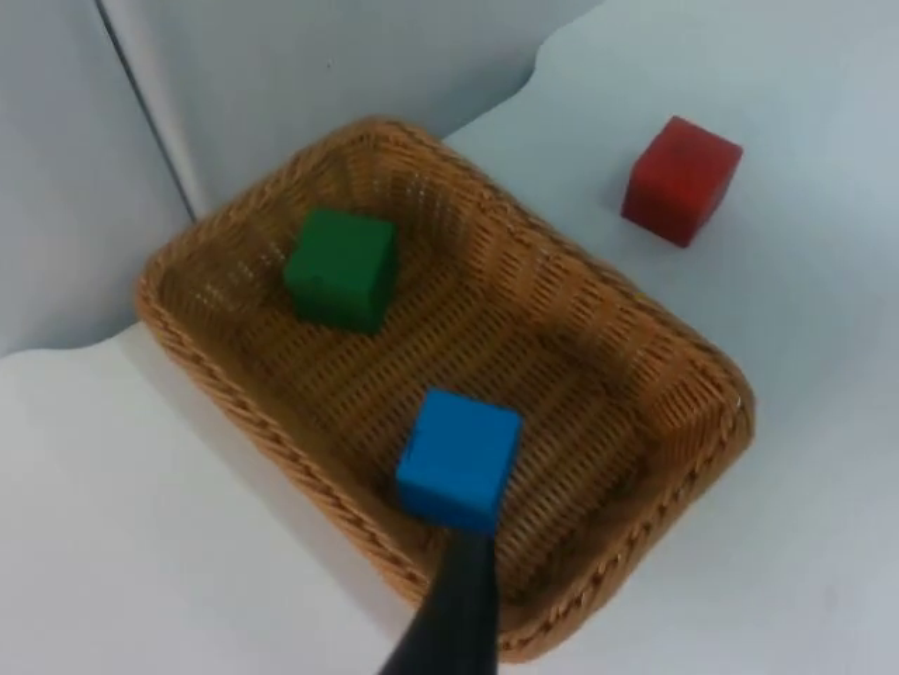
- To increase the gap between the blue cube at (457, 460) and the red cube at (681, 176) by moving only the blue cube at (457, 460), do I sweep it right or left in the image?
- left
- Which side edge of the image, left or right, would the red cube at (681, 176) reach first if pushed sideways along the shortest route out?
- right
